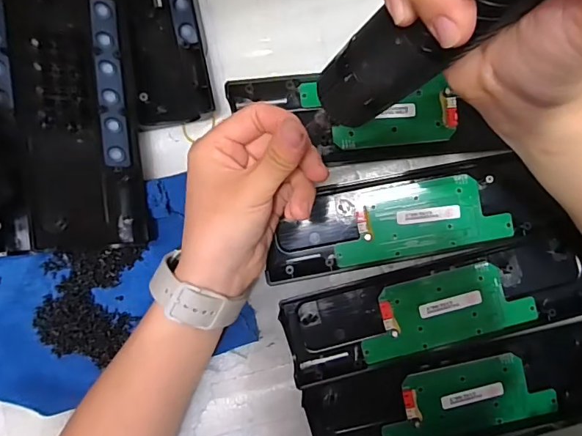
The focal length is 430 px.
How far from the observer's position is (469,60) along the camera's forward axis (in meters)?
0.167

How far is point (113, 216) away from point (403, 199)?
0.215 metres

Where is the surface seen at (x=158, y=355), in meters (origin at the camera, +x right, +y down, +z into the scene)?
(-0.079, 0.086, 0.281)

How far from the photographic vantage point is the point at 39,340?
36.6 centimetres

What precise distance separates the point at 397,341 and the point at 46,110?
29.7cm

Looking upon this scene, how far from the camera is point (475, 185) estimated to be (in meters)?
0.317

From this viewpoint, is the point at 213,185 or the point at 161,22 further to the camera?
the point at 161,22

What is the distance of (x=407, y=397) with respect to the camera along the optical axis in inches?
12.30

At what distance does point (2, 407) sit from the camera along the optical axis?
37.5 centimetres

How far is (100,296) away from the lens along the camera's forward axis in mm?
364

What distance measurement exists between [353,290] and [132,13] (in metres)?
0.274

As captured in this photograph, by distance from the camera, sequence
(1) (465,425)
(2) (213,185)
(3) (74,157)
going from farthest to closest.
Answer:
(3) (74,157) > (1) (465,425) > (2) (213,185)

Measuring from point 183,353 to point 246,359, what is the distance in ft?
0.245

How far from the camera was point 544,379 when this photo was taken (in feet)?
1.001

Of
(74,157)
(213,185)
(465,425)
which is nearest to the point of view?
(213,185)

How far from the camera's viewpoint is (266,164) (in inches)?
10.22

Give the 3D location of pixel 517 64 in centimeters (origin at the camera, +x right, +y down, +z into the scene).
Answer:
(8.0, -5.4, 14.4)

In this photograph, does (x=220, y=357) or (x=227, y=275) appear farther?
(x=220, y=357)

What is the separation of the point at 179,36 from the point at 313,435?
12.91 inches

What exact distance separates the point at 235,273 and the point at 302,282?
0.084m

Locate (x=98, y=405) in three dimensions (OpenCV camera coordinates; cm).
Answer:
(-11.7, 11.9, 29.2)

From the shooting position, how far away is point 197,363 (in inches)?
11.97

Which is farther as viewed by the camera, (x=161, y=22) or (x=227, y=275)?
(x=161, y=22)
